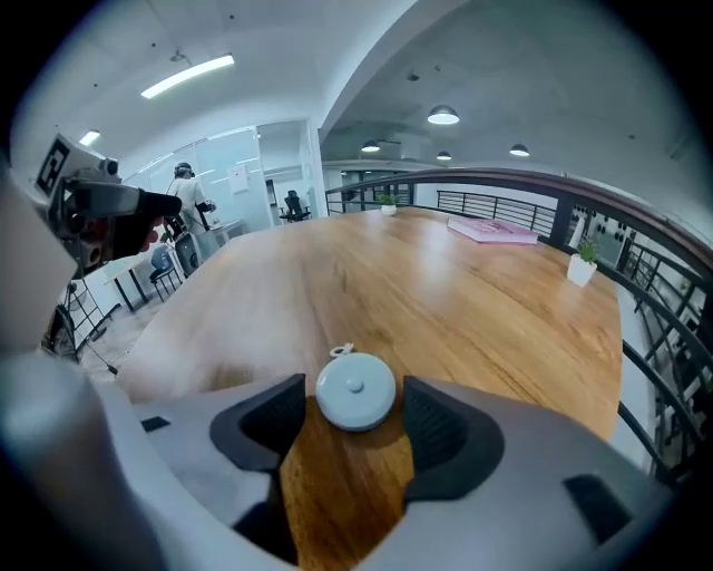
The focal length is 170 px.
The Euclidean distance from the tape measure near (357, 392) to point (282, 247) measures 42 centimeters.
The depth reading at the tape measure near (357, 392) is 9 centimeters.
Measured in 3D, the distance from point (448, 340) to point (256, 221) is 334 centimeters.
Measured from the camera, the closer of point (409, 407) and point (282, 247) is point (409, 407).
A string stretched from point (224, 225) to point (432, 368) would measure 287 centimeters.
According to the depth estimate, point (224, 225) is 197 centimeters from the camera.
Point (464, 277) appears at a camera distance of 22 centimeters.
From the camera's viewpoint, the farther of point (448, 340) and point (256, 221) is point (256, 221).
